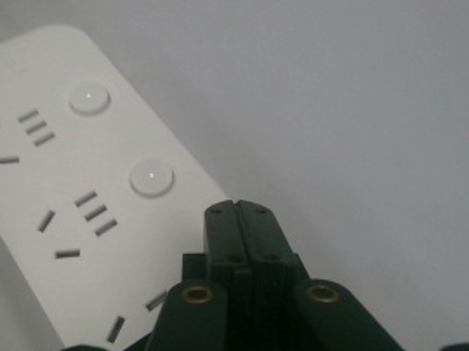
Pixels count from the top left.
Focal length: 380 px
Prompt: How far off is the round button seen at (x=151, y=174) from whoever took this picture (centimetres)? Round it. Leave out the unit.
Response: 13

